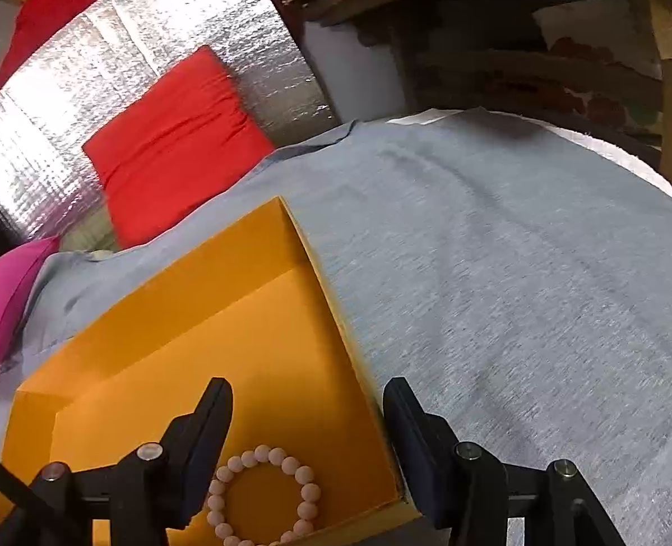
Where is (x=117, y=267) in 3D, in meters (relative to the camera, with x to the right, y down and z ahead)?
(-0.379, -0.015, 0.516)

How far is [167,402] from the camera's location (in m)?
0.21

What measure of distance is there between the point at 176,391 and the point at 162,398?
0.050ft

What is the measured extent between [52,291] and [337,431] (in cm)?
60.2

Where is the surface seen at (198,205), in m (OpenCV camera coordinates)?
(-0.266, -0.135, 0.625)

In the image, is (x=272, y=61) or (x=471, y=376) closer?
(x=471, y=376)

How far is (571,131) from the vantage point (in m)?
0.29

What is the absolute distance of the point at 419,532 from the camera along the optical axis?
0.382ft

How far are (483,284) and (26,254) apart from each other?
0.77 metres

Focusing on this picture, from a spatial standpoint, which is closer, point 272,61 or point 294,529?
point 294,529

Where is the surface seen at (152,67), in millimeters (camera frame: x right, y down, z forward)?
(-430, -515, 644)

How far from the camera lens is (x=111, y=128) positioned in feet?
2.15

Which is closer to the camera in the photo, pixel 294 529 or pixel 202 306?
pixel 294 529

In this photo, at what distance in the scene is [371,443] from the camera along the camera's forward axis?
14.8 centimetres

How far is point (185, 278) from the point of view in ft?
0.77

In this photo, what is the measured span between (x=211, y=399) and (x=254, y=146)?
0.64 metres

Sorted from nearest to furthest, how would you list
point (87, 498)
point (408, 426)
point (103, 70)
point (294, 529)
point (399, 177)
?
point (87, 498) → point (408, 426) → point (294, 529) → point (399, 177) → point (103, 70)

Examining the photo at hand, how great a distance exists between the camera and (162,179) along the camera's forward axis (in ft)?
2.09

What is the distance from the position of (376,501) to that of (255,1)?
91.5 cm

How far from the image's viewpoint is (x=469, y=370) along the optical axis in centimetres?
16.8

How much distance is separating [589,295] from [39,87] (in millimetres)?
1088

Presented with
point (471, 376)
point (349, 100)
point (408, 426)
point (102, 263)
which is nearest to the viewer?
point (408, 426)

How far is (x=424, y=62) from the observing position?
0.76 m
